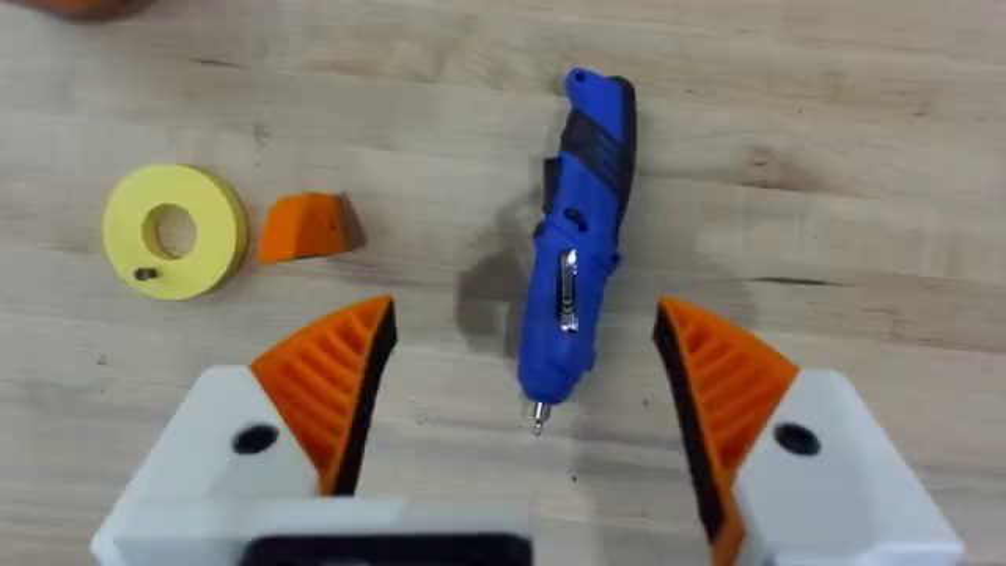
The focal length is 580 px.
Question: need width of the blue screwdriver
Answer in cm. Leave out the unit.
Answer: 5.4

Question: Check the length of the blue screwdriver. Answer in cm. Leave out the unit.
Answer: 22.1

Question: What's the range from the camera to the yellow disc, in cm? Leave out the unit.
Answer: 39.2

